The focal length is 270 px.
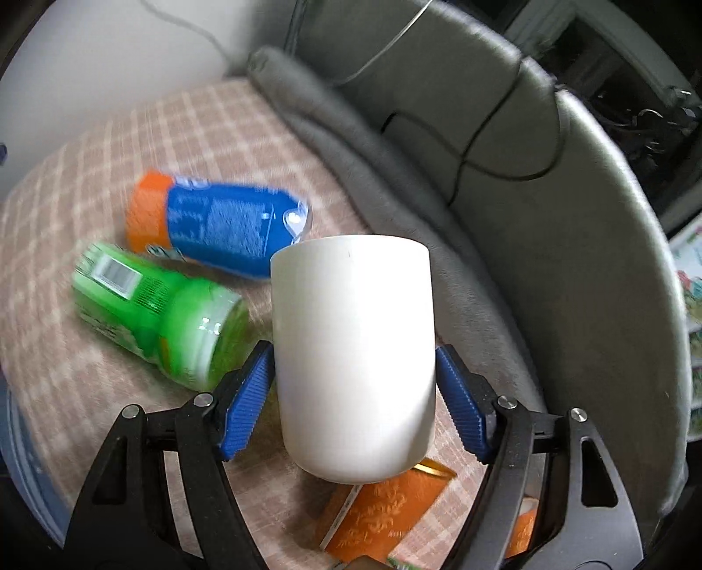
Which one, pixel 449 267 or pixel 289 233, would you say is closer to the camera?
pixel 289 233

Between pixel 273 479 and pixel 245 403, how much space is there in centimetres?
10.6

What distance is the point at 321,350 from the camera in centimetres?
8.4

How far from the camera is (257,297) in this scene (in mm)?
181

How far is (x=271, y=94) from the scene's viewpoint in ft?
0.80

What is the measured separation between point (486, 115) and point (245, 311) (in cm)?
19.9

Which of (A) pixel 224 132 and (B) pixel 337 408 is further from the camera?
(A) pixel 224 132

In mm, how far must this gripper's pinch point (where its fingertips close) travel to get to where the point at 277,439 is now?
87

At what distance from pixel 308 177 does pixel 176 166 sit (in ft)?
0.42

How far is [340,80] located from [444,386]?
29.1cm

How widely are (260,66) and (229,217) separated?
0.25m

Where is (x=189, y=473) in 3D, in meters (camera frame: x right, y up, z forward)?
(-0.038, -0.046, 0.041)

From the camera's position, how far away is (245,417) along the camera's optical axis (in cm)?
7.9

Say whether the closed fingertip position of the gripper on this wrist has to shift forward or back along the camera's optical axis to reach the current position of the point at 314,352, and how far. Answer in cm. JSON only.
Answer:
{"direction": "back", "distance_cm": 4.4}

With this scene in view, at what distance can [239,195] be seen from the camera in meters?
0.14

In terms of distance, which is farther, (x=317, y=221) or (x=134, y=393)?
(x=317, y=221)

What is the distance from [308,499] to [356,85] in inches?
13.87

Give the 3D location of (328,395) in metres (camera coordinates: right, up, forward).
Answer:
(-0.008, -0.039, 0.082)

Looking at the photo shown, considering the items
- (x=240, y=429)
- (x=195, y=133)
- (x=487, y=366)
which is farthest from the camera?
(x=195, y=133)

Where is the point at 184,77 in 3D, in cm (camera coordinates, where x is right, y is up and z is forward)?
(-25.3, 29.9, 25.9)

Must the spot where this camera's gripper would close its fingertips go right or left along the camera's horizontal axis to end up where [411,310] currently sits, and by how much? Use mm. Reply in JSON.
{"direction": "right", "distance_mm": 19}

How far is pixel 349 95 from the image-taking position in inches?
9.23

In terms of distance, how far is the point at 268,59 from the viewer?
0.768ft

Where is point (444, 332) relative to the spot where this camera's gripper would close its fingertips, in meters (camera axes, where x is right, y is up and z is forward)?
(0.068, -0.005, 0.064)

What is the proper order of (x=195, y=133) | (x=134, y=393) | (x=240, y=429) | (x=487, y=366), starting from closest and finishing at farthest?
(x=240, y=429) → (x=134, y=393) → (x=487, y=366) → (x=195, y=133)

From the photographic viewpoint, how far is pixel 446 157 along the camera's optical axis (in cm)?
18.2

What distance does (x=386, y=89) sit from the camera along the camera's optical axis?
195mm
